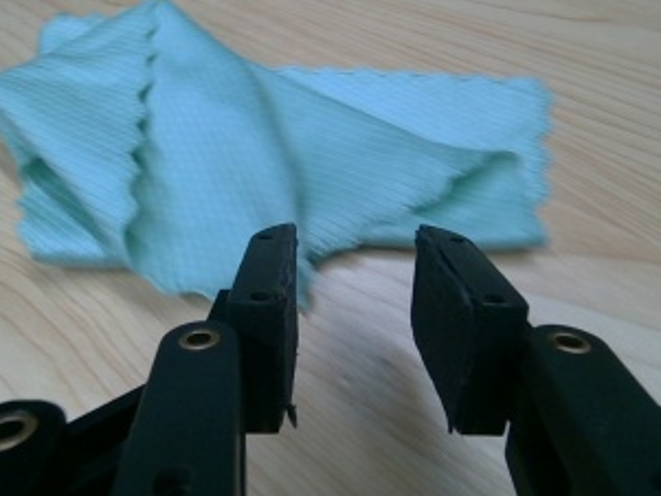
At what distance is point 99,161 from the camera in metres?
0.12

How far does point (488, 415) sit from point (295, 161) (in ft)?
0.32

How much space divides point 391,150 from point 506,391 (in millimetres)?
94

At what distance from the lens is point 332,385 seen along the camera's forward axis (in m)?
0.12

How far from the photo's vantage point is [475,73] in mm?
178

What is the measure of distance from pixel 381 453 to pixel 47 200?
0.400 ft

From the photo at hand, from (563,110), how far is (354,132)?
0.07 meters

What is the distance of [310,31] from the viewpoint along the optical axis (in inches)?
7.71

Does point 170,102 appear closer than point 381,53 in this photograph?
Yes

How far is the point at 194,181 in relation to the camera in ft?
0.40

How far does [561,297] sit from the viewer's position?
0.13 meters

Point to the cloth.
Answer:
[271, 152]

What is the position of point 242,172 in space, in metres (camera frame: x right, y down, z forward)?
(-0.023, -0.019, 0.123)

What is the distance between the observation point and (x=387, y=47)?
18.8 cm

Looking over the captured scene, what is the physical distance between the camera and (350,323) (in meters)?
0.13

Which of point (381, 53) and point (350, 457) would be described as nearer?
point (350, 457)

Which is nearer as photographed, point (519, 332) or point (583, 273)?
point (519, 332)

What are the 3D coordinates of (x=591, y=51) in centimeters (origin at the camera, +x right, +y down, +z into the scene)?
(9.8, -7.4, 18.1)
